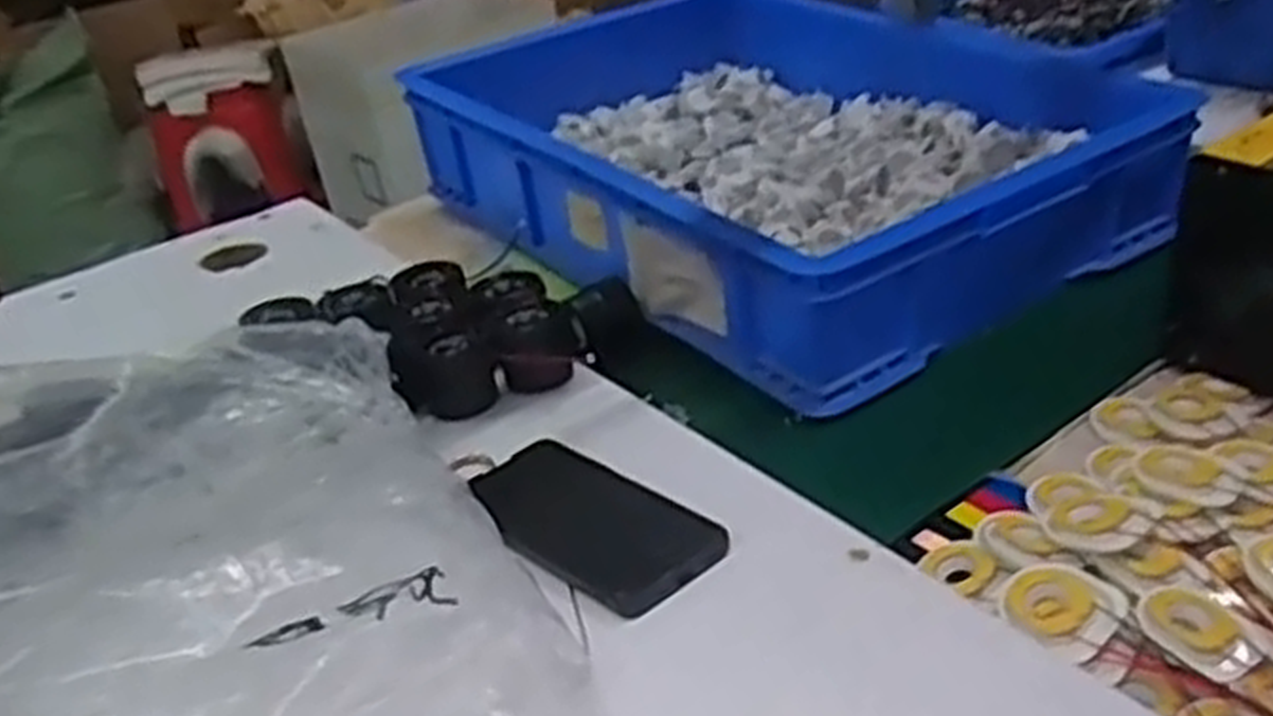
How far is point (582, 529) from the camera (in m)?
0.668
